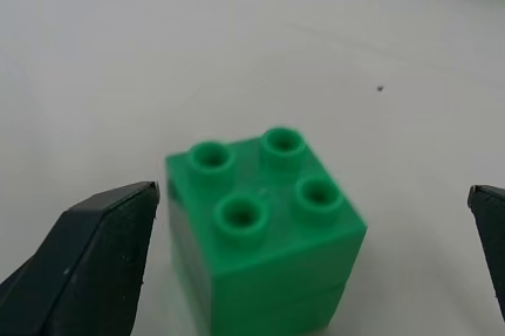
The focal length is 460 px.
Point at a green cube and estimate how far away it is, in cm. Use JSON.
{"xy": [264, 241], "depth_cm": 8.6}
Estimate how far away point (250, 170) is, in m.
0.10
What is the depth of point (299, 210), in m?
0.09
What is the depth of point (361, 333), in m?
0.11
